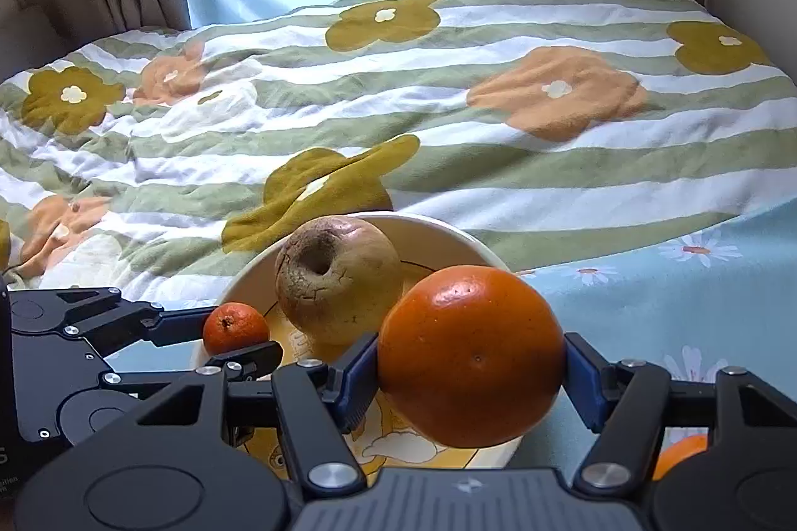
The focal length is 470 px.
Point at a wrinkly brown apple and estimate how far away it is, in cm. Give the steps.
Position in the image: (338, 271)
Opposite edges: (301, 330), (372, 225)
Span in the image = √((372 - 301)² + (330 - 225)²) = 127 px
Physical span ≈ 6.7 cm
Distance from the camera = focal length · physical span / span in the image = 470 · 6.7 / 127 = 24.8 cm
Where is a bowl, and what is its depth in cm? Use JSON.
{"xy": [428, 245], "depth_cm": 28.1}
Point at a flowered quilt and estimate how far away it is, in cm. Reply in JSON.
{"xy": [560, 116], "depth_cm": 66.1}
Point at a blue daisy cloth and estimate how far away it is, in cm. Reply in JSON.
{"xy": [788, 293], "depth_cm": 25.2}
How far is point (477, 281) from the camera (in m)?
0.127
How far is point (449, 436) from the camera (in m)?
0.120
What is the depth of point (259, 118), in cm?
78.6
